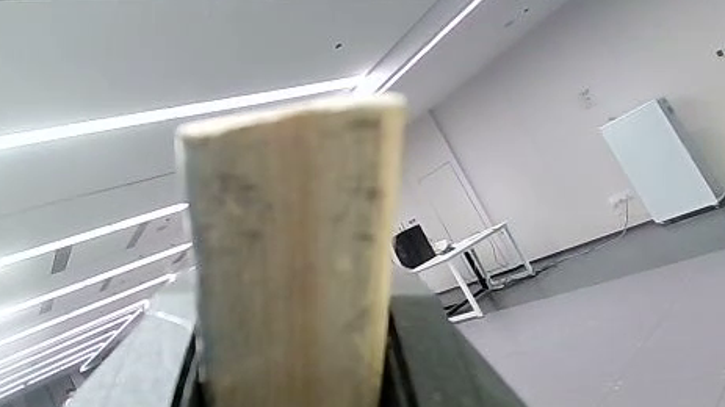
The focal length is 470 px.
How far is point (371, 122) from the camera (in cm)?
5.6
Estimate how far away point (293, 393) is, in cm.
6.4
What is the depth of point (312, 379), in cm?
6.4
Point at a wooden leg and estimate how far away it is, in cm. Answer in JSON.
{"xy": [290, 187], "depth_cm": 5.8}
